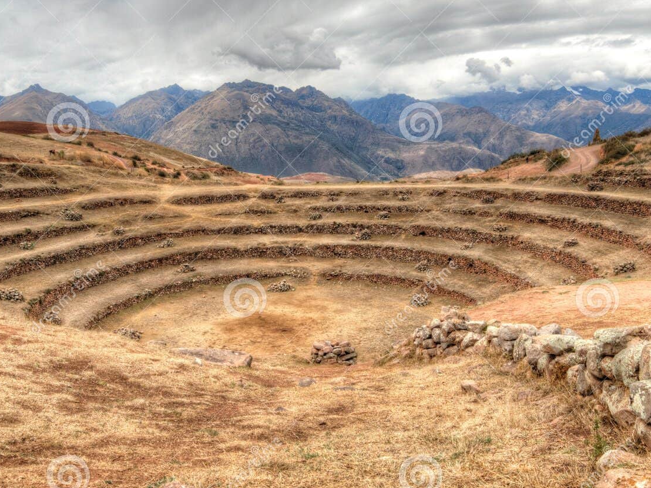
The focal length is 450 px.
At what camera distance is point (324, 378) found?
17987 millimetres

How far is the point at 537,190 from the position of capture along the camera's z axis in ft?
136

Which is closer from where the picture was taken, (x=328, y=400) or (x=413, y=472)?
(x=413, y=472)

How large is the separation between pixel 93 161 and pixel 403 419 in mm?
55674

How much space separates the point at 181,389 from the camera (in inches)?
537

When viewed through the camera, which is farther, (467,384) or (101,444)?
(467,384)

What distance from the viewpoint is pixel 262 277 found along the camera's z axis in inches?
1489

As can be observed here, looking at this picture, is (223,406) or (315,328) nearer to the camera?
(223,406)

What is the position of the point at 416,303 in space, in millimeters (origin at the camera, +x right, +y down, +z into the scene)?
(6378, 4105, 31669)

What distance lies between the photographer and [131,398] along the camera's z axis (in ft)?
40.6

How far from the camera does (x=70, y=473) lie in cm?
785

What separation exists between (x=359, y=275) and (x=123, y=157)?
52091 mm

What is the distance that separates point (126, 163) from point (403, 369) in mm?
58624

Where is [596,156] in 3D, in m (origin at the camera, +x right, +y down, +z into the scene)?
(32.29, -10.46, 53.10)

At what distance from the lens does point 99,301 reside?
31.0 m

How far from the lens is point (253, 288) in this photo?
36135mm

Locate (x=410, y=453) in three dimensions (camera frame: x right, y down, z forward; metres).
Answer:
(1.64, 4.00, 8.82)

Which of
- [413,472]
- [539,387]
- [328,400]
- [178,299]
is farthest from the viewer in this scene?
[178,299]

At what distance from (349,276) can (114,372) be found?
973 inches

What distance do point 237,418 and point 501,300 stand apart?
17759 millimetres

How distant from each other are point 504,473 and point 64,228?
39.4 meters

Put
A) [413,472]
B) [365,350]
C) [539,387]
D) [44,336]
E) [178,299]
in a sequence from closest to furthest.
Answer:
1. [413,472]
2. [539,387]
3. [44,336]
4. [365,350]
5. [178,299]

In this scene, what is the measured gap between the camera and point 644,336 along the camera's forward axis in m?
9.45
